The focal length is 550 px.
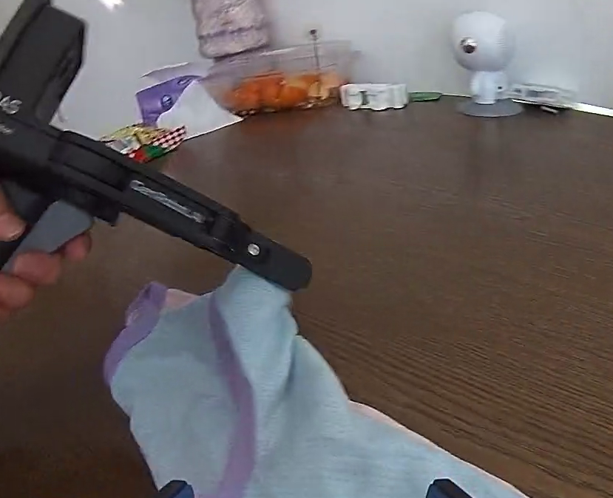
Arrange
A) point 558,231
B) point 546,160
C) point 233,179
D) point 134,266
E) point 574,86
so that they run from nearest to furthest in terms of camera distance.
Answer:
point 558,231 < point 134,266 < point 546,160 < point 233,179 < point 574,86

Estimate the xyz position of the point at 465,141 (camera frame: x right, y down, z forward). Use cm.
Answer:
(16.6, -11.8, 56.4)

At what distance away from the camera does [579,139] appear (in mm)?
533

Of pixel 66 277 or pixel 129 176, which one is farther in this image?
pixel 66 277

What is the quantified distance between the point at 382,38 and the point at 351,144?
314mm

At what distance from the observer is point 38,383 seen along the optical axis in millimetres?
316

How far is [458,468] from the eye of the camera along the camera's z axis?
0.628 feet

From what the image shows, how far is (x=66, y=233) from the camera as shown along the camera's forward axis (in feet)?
0.848

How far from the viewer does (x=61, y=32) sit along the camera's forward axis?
219 mm

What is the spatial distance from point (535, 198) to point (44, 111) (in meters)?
0.351

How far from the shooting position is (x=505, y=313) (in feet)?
0.944

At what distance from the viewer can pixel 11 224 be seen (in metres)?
0.230

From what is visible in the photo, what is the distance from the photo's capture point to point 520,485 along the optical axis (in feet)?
0.619

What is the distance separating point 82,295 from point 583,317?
35.6 cm

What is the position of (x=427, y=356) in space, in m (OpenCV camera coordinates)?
(0.061, 0.053, 0.268)

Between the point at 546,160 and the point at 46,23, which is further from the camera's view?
the point at 546,160

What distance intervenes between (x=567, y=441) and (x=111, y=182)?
0.713ft
